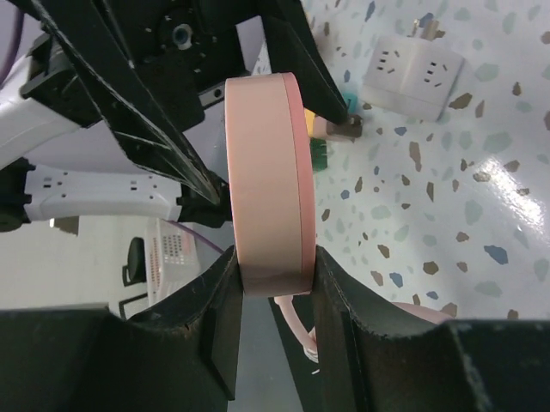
From the camera's viewpoint, the farther of pixel (180, 242) and pixel (94, 234) is pixel (94, 234).
Pixel (284, 107) is at a depth of 116 millimetres.
The front-to-back separation from pixel (273, 154) back to pixel (91, 232) is 2448 millimetres.
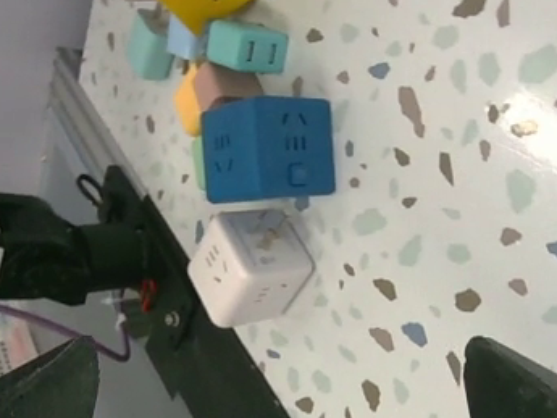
From the camera's viewpoint, the farther of pixel (84, 296) and pixel (210, 37) is pixel (84, 296).
Pixel (218, 415) is at a depth of 518 millimetres.
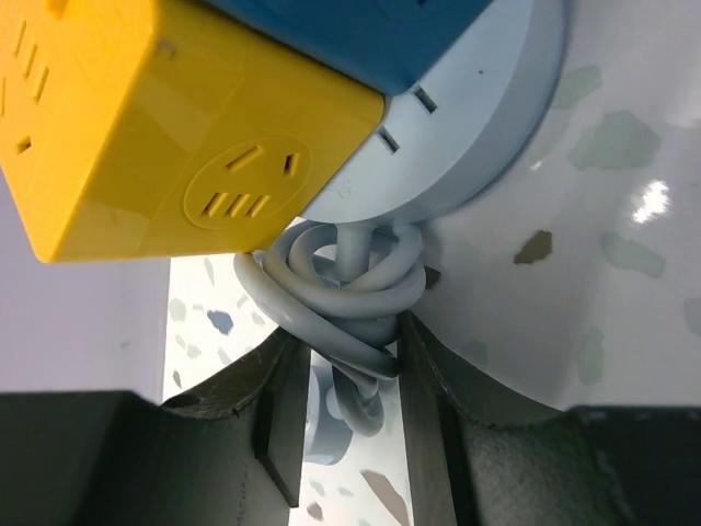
Pixel (372, 119) is at a depth of 100 millimetres.
